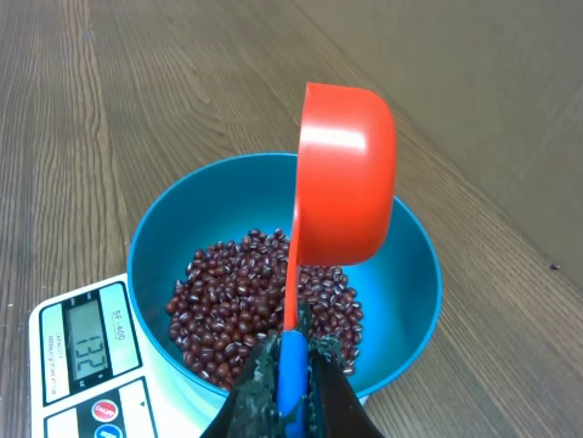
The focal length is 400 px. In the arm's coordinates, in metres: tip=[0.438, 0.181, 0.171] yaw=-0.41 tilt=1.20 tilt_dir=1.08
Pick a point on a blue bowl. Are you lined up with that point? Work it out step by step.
Blue bowl: at (232, 198)
Spot straight below the gripper: below the image
Error right in the image ≈ -0.031 m
Error up in the image ≈ 0.162 m
Image right, in the arm's axes = (cos(yaw), sin(yaw)) = (cos(-0.41), sin(-0.41)) = (0.917, -0.399)
Image up, in the arm's axes = (-sin(yaw), cos(yaw)) = (0.399, 0.917)
Move = error right × image right + error up × image up = -0.031 × (0.917, -0.399) + 0.162 × (0.399, 0.917) = (0.036, 0.161) m
New position = tip + move = (0.438, 0.181) + (0.036, 0.161) = (0.474, 0.342) m
Length of the move = √(0.036² + 0.161²) = 0.165 m
Lined up (within 0.02 m)? 0.165 ≥ 0.02, so no
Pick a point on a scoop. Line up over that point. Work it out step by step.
Scoop: at (346, 162)
Spot straight below the gripper: below the image
Error right in the image ≈ 0.007 m
Error up in the image ≈ 0.047 m
Image right, in the arm's axes = (cos(yaw), sin(yaw)) = (cos(-0.41), sin(-0.41)) = (0.917, -0.399)
Image up, in the arm's axes = (-sin(yaw), cos(yaw)) = (0.399, 0.917)
Move = error right × image right + error up × image up = 0.007 × (0.917, -0.399) + 0.047 × (0.399, 0.917) = (0.025, 0.040) m
New position = tip + move = (0.438, 0.181) + (0.025, 0.040) = (0.463, 0.221) m
Length of the move = √(0.025² + 0.040²) = 0.047 m
Lined up before the move (within 0.02 m)? 0.047 ≥ 0.02, so no
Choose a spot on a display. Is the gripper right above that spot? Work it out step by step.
Display: at (86, 336)
Spot straight below the gripper: below the image
Error right in the image ≈ -0.112 m
Error up in the image ≈ 0.079 m
Image right, in the arm's axes = (cos(yaw), sin(yaw)) = (cos(-0.41), sin(-0.41)) = (0.917, -0.399)
Image up, in the arm's axes = (-sin(yaw), cos(yaw)) = (0.399, 0.917)
Move = error right × image right + error up × image up = -0.112 × (0.917, -0.399) + 0.079 × (0.399, 0.917) = (-0.071, 0.117) m
New position = tip + move = (0.438, 0.181) + (-0.071, 0.117) = (0.367, 0.298) m
Length of the move = √((-0.071)² + 0.117²) = 0.137 m
Lined up (within 0.02 m)? 0.137 ≥ 0.02, so no
